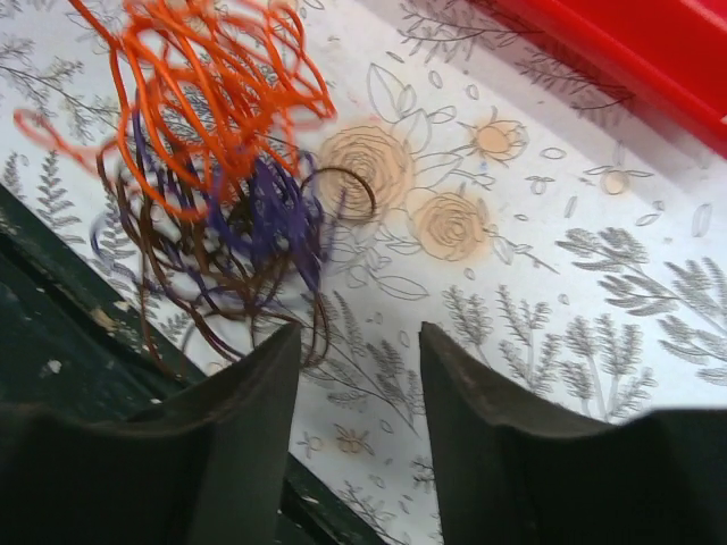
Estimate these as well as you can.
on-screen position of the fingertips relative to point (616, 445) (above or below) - above
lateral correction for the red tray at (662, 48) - right
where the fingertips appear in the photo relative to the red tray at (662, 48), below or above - below
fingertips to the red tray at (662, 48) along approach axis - 58 mm
